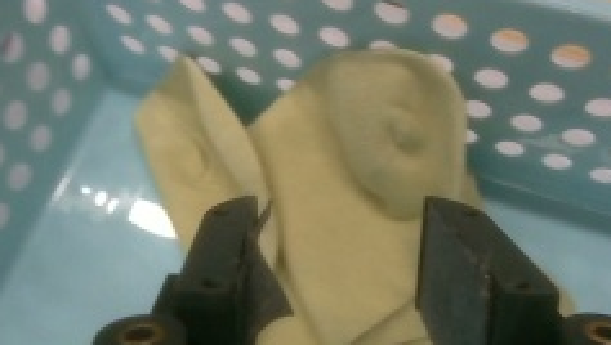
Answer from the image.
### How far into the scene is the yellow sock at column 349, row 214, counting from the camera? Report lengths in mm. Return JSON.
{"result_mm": 175}

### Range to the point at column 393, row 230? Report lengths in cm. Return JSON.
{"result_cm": 17.3}

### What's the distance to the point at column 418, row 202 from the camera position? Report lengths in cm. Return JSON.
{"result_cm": 16.6}

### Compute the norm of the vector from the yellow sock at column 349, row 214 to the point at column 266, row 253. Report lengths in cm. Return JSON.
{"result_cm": 2.9}

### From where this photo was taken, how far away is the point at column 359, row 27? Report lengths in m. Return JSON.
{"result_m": 0.155}

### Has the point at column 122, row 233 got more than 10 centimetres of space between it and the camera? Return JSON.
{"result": true}

